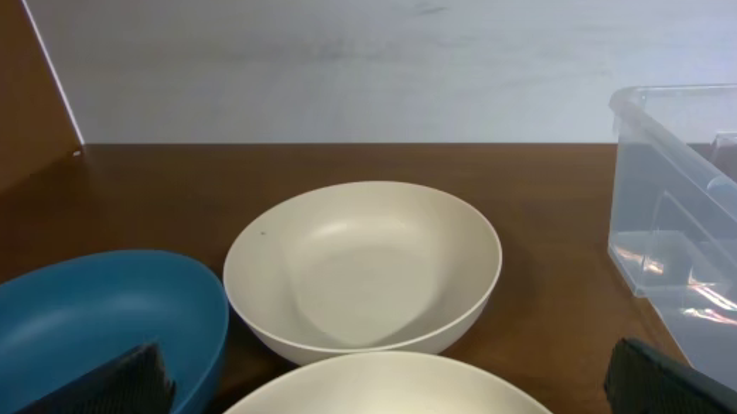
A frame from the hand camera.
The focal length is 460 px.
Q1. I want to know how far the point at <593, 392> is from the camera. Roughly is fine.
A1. approximately 27 cm

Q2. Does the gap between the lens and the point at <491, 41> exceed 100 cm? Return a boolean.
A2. false

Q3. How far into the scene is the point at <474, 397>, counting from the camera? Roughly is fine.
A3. approximately 23 cm

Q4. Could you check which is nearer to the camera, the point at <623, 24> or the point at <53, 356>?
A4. the point at <53, 356>

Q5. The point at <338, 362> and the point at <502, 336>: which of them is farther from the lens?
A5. the point at <502, 336>

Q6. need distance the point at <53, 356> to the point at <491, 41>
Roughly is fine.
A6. approximately 52 cm

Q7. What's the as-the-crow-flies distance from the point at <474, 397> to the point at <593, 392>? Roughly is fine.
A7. approximately 9 cm

